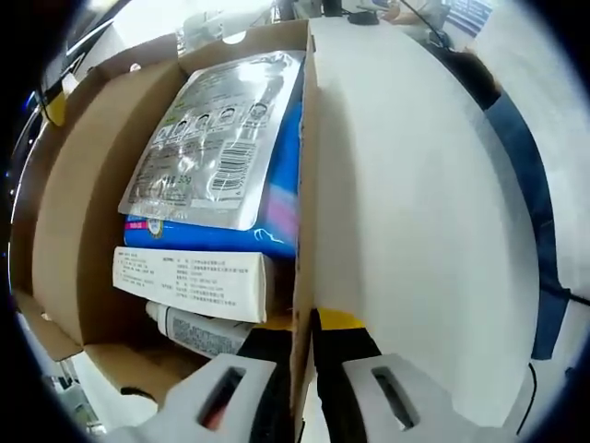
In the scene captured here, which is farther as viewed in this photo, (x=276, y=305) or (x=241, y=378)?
(x=276, y=305)

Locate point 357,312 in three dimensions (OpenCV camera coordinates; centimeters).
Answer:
(3.7, 6.3, 12.4)

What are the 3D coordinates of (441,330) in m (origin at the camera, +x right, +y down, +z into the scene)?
(0.108, 0.085, 0.108)

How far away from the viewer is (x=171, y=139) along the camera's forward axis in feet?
0.342

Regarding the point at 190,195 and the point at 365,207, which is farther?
the point at 365,207

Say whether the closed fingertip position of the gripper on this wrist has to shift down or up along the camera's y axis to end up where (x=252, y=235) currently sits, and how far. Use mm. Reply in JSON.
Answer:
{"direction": "up", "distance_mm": 45}

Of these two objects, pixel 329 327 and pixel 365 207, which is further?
pixel 365 207

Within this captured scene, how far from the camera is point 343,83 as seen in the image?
7.59 inches

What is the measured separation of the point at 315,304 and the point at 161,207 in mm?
117

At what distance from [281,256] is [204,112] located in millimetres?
112

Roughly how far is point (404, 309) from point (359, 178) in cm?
10.9

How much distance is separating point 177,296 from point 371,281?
0.120 m

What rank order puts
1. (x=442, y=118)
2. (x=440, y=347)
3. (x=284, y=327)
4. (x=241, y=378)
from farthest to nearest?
(x=442, y=118), (x=440, y=347), (x=284, y=327), (x=241, y=378)

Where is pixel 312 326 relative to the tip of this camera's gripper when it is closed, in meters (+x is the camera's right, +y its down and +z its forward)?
(0.007, 0.001, -0.037)

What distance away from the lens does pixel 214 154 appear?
0.090 meters

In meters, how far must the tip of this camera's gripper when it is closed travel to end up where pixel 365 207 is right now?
0.083

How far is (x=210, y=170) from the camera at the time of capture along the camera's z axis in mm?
88

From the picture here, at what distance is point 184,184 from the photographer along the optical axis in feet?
0.290

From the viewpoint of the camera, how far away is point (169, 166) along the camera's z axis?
95 millimetres

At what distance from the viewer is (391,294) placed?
12.4 cm

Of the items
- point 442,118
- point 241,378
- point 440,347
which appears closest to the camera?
point 241,378

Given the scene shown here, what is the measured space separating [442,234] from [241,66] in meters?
0.218

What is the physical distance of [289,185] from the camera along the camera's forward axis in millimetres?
85

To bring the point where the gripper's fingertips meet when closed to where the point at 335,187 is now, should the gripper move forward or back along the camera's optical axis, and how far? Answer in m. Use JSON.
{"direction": "forward", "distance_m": 0.029}

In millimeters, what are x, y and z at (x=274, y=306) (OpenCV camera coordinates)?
(-13, 37, 80)

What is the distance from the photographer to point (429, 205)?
0.456ft

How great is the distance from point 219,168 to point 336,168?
10.1cm
